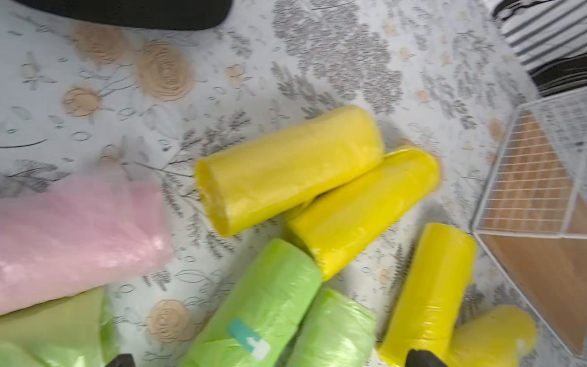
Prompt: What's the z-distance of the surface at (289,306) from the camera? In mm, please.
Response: 189 mm.

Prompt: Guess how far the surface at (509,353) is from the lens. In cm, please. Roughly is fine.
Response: 30 cm.

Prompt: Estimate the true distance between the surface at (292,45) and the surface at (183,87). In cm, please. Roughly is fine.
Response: 10 cm.

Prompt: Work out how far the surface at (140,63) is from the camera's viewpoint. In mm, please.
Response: 198 mm.

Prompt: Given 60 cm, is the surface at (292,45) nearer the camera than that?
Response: Yep.

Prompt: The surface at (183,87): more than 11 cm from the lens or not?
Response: Yep.

